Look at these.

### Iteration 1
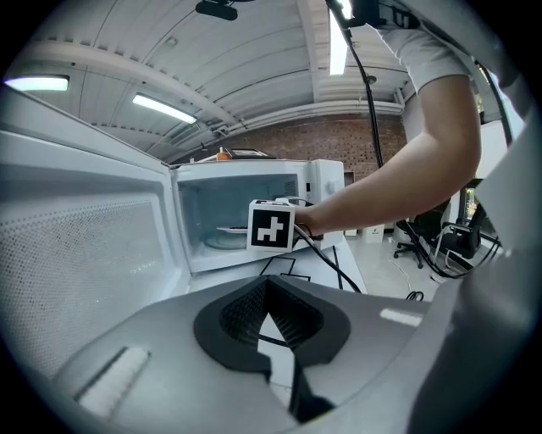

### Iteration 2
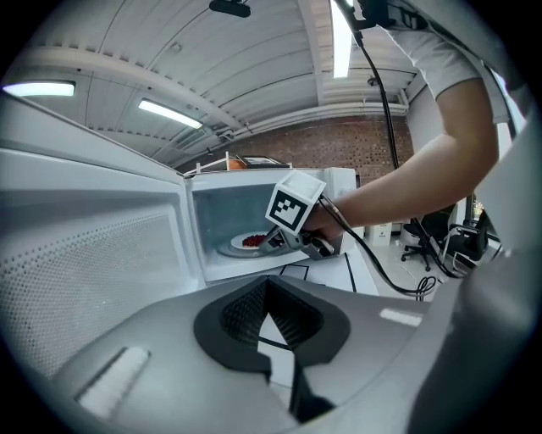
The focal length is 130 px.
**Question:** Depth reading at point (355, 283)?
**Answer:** 0.229 m

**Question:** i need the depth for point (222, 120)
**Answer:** 2.277 m

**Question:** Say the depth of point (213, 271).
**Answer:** 0.272 m

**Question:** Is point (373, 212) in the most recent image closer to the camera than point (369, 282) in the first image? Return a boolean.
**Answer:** True

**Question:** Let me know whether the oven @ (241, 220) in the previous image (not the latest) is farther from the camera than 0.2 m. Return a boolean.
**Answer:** True

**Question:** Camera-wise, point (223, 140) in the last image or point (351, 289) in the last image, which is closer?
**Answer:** Point (351, 289) in the last image

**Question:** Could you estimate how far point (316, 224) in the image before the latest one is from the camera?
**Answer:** 0.197 m

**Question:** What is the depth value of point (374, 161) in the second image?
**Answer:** 2.030 m

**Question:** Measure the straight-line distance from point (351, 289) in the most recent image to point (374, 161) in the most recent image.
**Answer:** 2.925 m

